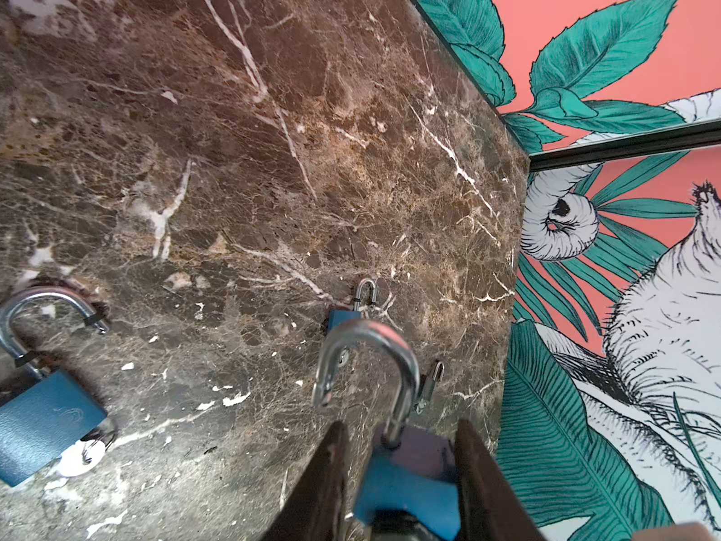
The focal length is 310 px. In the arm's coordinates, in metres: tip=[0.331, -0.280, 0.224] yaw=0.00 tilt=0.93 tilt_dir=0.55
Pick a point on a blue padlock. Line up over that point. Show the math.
Blue padlock: at (409, 494)
Where the gripper would land: (397, 437)
Gap right in the image ≈ 0.003 m
Gap up in the image ≈ -0.017 m
Image right, in the arm's axes = (cos(yaw), sin(yaw)) = (cos(0.00), sin(0.00)) = (1.000, 0.000)
Image up, in the arm's axes = (-sin(yaw), cos(yaw)) = (0.000, 1.000)
Move = gap right × image right + gap up × image up = 0.003 × (1.000, 0.000) + (-0.017) × (0.000, 1.000) = (0.003, -0.017) m
Goal = tip + move = (0.331, -0.280) + (0.003, -0.017) = (0.334, -0.297) m
Distance to move = √(0.003² + (-0.017)²) = 0.017 m
Lined up to begin with (within 0.02 m)? 0.017 < 0.02, so yes
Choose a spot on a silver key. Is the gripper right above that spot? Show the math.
Silver key: at (77, 459)
Where the gripper would land: (397, 437)
Gap right in the image ≈ -0.058 m
Gap up in the image ≈ -0.067 m
Image right, in the arm's axes = (cos(yaw), sin(yaw)) = (cos(0.00), sin(0.00)) = (1.000, 0.000)
Image up, in the arm's axes = (-sin(yaw), cos(yaw)) = (0.000, 1.000)
Move = gap right × image right + gap up × image up = -0.058 × (1.000, 0.000) + (-0.067) × (0.000, 1.000) = (-0.058, -0.067) m
Goal = tip + move = (0.331, -0.280) + (-0.058, -0.067) = (0.273, -0.347) m
Distance to move = √((-0.058)² + (-0.067)²) = 0.089 m
Lined up (within 0.02 m)? 0.089 ≥ 0.02, so no
